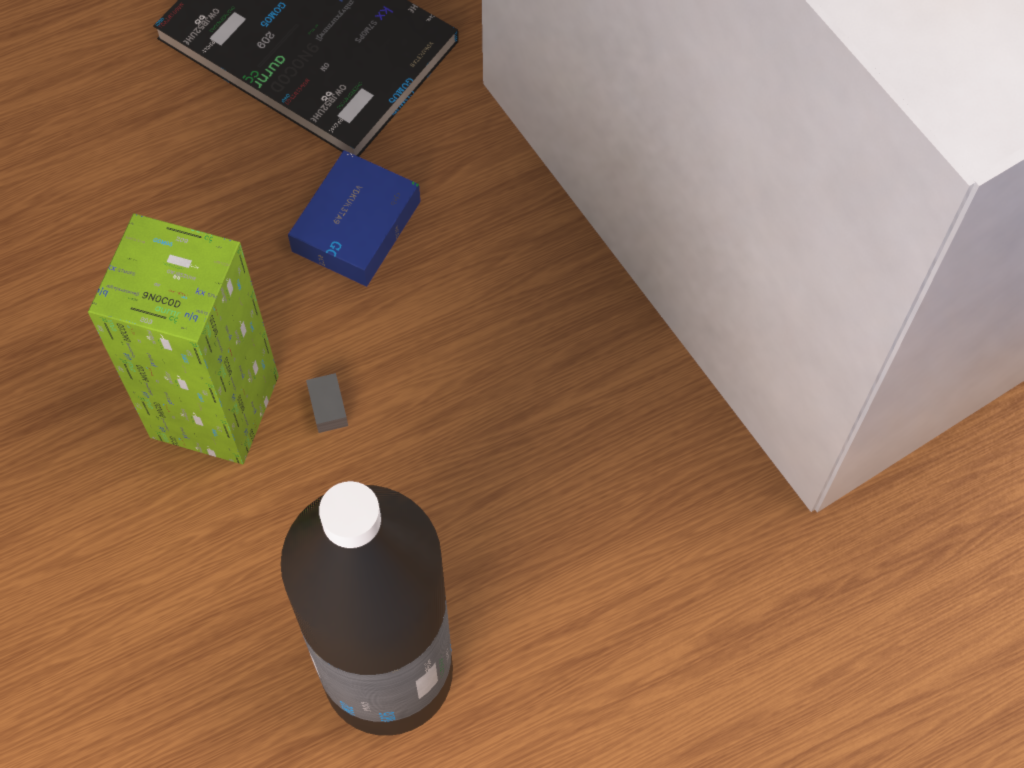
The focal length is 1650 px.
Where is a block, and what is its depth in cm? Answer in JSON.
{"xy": [327, 403], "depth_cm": 118.1}
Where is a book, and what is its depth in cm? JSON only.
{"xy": [315, 57], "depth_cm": 130.5}
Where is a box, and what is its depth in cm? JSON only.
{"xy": [187, 337], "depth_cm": 100.0}
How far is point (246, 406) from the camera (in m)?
1.144
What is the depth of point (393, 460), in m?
1.181
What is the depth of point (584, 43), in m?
1.091
